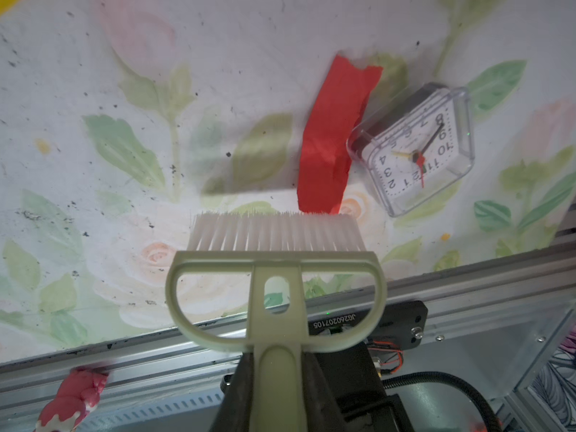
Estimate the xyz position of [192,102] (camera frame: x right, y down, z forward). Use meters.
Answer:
(-0.057, -0.062, 0.143)

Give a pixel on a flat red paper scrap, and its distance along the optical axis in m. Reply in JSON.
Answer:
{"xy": [331, 138], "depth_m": 0.157}

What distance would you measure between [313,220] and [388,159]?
5.6 centimetres

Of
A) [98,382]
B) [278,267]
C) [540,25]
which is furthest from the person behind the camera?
[98,382]

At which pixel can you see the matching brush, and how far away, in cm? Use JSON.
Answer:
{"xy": [275, 262], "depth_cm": 12.3}

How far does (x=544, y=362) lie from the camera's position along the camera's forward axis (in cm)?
36.2

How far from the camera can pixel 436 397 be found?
33.7 cm

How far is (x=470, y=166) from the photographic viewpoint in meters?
0.156

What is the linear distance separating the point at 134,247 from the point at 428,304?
288 mm

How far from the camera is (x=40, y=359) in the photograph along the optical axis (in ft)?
0.764

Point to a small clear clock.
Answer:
[414, 149]

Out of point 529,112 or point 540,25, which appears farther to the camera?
point 529,112

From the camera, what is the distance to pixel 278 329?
0.096 m

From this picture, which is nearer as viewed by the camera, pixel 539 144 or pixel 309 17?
pixel 309 17

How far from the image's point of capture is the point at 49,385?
0.798 feet

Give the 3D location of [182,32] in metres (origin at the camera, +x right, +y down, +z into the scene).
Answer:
(-0.055, -0.088, 0.127)

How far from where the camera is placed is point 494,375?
0.364 meters

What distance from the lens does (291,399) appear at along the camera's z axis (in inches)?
2.64

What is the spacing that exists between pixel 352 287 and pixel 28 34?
10.39 inches

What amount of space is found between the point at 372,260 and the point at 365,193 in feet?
0.240
